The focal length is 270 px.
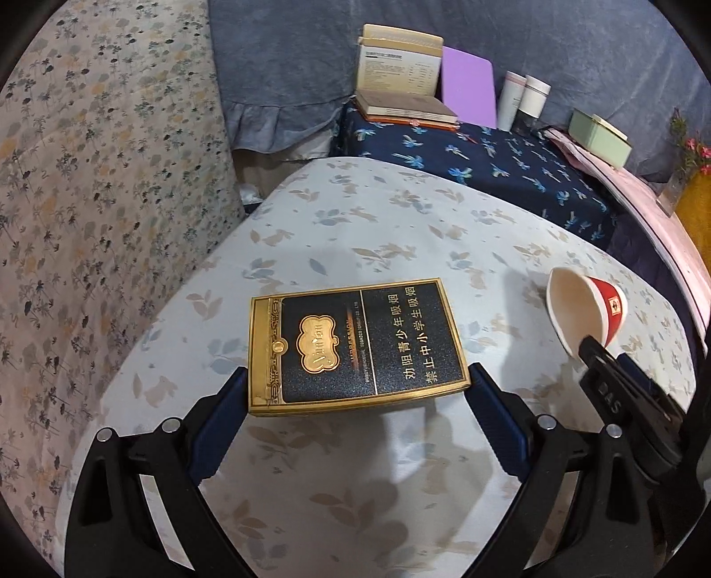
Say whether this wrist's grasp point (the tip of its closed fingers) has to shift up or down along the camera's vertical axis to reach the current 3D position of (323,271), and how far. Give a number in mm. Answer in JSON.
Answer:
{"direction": "up", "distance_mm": 47}

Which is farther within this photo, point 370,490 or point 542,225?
point 542,225

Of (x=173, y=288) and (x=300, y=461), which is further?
(x=173, y=288)

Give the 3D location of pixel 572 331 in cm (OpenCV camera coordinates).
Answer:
(16.9, 3.3, 16.3)

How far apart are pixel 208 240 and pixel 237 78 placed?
0.38 m

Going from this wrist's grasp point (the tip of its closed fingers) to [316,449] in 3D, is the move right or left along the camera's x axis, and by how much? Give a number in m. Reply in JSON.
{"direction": "left", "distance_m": 0.021}

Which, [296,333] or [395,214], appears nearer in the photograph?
[296,333]

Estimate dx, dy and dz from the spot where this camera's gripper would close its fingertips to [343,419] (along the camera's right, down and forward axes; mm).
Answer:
(-7, 36, 7)

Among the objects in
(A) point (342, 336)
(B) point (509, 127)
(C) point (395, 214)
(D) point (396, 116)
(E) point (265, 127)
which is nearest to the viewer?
(A) point (342, 336)

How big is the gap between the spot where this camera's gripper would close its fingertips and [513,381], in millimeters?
112

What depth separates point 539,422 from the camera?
0.06m

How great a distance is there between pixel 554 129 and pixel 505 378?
90.4cm

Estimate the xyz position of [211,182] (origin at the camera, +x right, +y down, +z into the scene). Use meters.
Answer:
(-0.297, -0.218, 0.473)

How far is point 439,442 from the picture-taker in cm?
13.1

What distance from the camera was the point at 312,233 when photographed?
0.23 metres

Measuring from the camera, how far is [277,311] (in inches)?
4.70

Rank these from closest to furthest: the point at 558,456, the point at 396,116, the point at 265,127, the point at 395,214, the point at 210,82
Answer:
the point at 558,456 → the point at 395,214 → the point at 210,82 → the point at 396,116 → the point at 265,127

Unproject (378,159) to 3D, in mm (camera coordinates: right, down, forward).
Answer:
(33, -192, 374)

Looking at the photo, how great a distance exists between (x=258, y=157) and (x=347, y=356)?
74.7 cm

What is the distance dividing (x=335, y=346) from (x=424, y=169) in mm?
346

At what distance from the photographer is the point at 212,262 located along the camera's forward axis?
203 millimetres

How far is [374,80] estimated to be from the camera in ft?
1.69

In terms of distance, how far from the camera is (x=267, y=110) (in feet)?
1.71

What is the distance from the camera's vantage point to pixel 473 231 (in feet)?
0.82

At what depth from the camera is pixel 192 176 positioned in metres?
0.42

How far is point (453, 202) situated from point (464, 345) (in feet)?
0.57

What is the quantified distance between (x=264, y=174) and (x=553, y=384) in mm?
805
